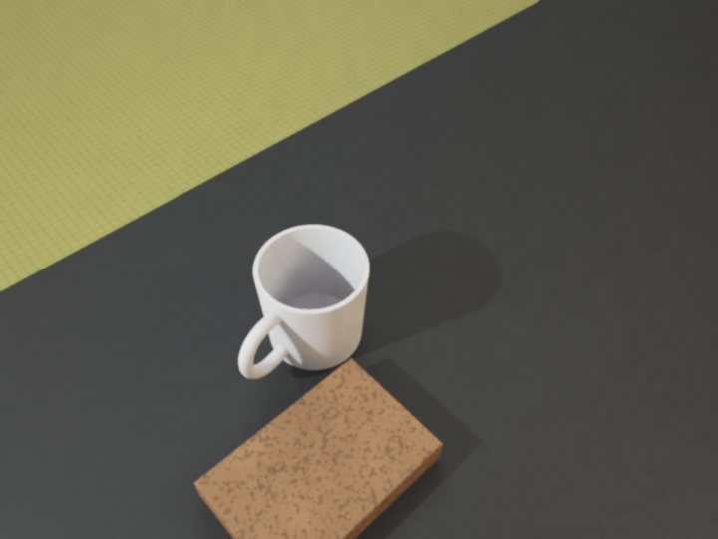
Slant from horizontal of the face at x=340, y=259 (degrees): 87
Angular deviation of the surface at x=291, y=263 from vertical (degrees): 3
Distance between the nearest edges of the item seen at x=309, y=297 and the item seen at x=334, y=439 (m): 0.011
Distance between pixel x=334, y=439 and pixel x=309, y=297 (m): 0.138
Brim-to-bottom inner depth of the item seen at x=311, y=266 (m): 0.077
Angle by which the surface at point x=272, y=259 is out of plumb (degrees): 3
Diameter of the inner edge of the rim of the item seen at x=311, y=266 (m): 0.076
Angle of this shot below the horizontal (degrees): 51
